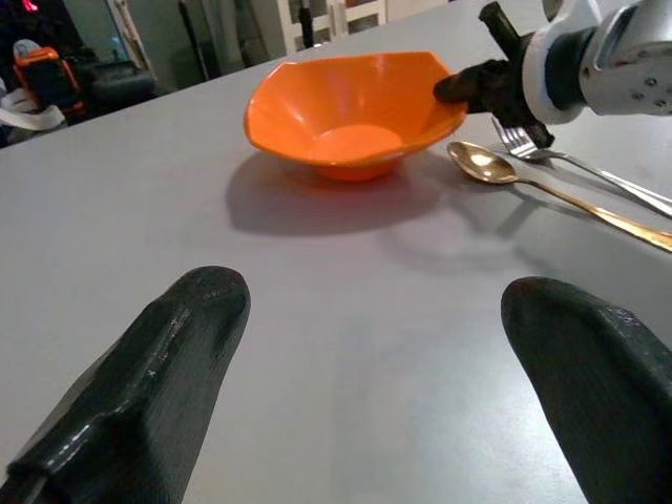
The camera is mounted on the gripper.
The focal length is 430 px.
- distance the silver fork located at (572, 160) and point (37, 69)
Answer in a sentence.
- The direct distance between the silver fork located at (572, 160) and point (37, 69) works out to 29.2 inches.
- Checking: how far is point (423, 17) from my camera right now? Tell me briefly.
- The range from the camera to point (423, 17) is 34.2 inches.
- Give me the range from the camera to point (41, 54). Tell me briefly.
- Point (41, 54) has a depth from the camera of 25.6 inches.
- what is the distance from camera to the silver fork located at (572, 160) minus the distance to point (481, 488)
Answer in a sentence.
- With point (481, 488) set to zero depth, the silver fork located at (572, 160) sits at 7.3 inches.
- Along the viewing direction, how far away is point (37, 69)? Tell me briefly.
- Point (37, 69) lies at roughly 25.2 inches from the camera.
- Give me the range from the camera to point (213, 356). Tell me briefly.
- Point (213, 356) lies at roughly 3.3 inches from the camera.
- Which has the lower depth value, point (652, 354) or point (537, 376)? Answer in a sentence.
- For point (652, 354) versus point (537, 376), closer to the camera is point (652, 354).
